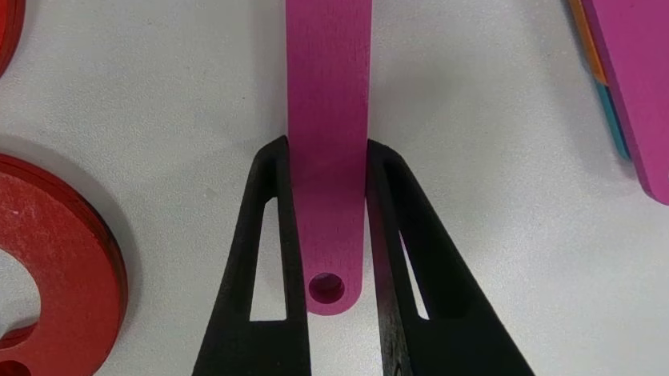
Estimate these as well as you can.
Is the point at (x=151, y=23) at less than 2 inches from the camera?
nope

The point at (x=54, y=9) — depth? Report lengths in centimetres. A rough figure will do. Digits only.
11

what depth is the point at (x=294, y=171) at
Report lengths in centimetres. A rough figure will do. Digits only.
11

